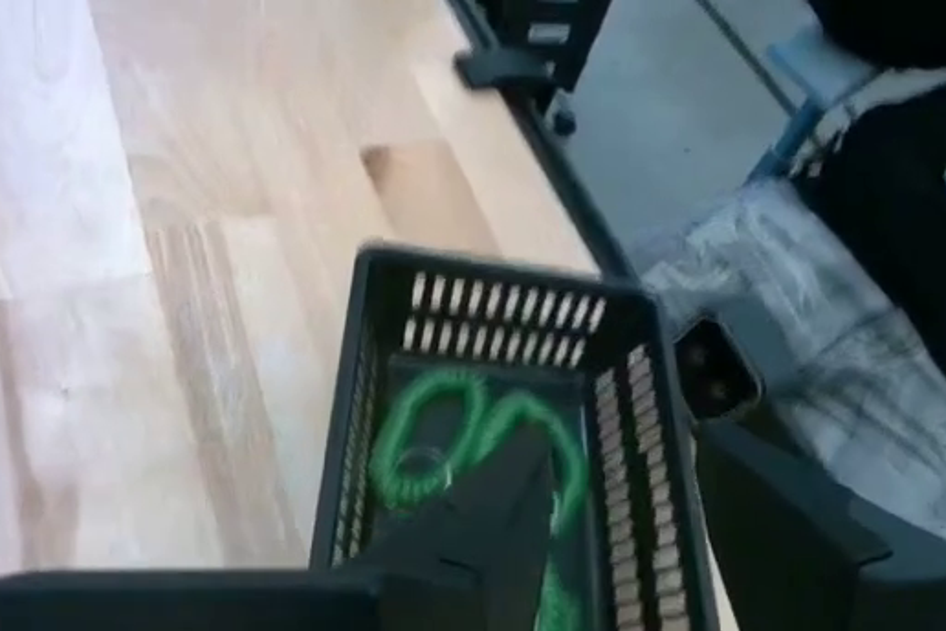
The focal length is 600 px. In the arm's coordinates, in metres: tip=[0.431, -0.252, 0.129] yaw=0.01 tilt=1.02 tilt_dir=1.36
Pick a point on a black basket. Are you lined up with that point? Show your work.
Black basket: at (495, 292)
Spot straight below the gripper: (477, 592)
Error right in the picture ~ -0.011 m (as if seen from straight overhead; perspective puts the point's pixel right of the landing spot)
Error up in the picture ~ 0.093 m
Picture right, in the arm's axes = (cos(yaw), sin(yaw)) = (cos(0.01), sin(0.01)) = (1.000, 0.010)
Picture up, in the arm's axes = (-sin(yaw), cos(yaw)) = (-0.010, 1.000)
Move = error right * picture right + error up * picture up = -0.011 * (1.000, 0.010) + 0.093 * (-0.010, 1.000) = (-0.012, 0.093) m
Target = tip + move = (0.431, -0.252) + (-0.012, 0.093) = (0.419, -0.159) m
Length of the move = sqrt((-0.012)**2 + 0.093**2) = 0.094 m
Lined up (within 0.02 m)? 0.094 >= 0.02, so no
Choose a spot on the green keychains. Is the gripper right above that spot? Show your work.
Green keychains: at (431, 413)
Spot straight below the gripper: (477, 592)
Error right in the picture ~ -0.024 m
Error up in the picture ~ 0.061 m
Picture right, in the arm's axes = (cos(yaw), sin(yaw)) = (cos(0.01), sin(0.01)) = (1.000, 0.010)
Picture up, in the arm's axes = (-sin(yaw), cos(yaw)) = (-0.010, 1.000)
Move = error right * picture right + error up * picture up = -0.024 * (1.000, 0.010) + 0.061 * (-0.010, 1.000) = (-0.025, 0.061) m
Target = tip + move = (0.431, -0.252) + (-0.025, 0.061) = (0.406, -0.191) m
Length of the move = sqrt((-0.025)**2 + 0.061**2) = 0.066 m
Lined up (within 0.02 m)? 0.066 >= 0.02, so no
